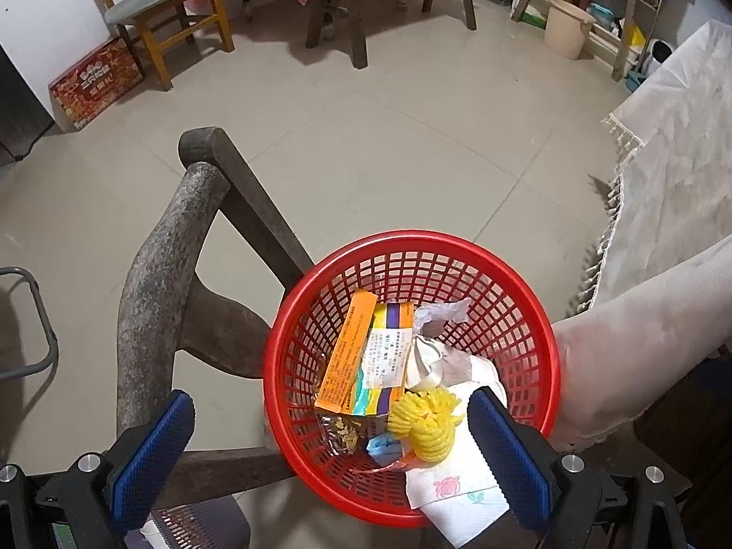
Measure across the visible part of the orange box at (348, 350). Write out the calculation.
True span ~ 10.3 cm
Opposite edges: (328, 411), (368, 291)
Apparent span = sqrt((368 - 328)**2 + (411 - 291)**2) = 126 px
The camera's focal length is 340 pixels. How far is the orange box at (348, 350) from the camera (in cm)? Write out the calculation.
Distance from the camera = focal length * true span / apparent span = 340 * 10.3 / 126 = 27.8 cm
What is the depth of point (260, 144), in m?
0.918
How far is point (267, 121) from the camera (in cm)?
95.8
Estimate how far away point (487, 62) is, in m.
1.047
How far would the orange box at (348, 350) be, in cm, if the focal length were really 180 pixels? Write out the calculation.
Distance from the camera = focal length * true span / apparent span = 180 * 10.3 / 126 = 14.7 cm
